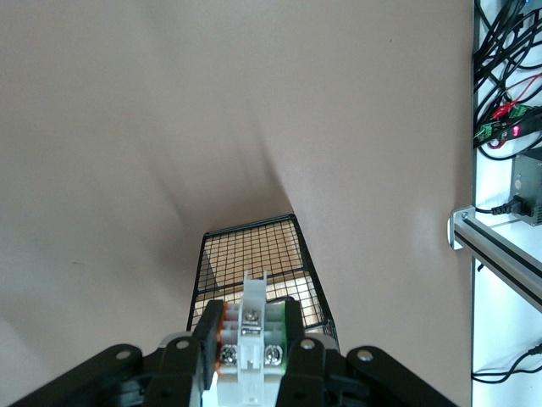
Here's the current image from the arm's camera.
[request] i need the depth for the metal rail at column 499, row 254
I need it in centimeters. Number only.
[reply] 48.8
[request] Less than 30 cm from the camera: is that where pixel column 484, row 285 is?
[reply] No.
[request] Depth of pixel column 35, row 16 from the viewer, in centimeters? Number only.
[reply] 40.7
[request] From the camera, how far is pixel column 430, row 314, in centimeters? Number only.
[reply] 67.9
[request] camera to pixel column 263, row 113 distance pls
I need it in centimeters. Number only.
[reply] 48.1
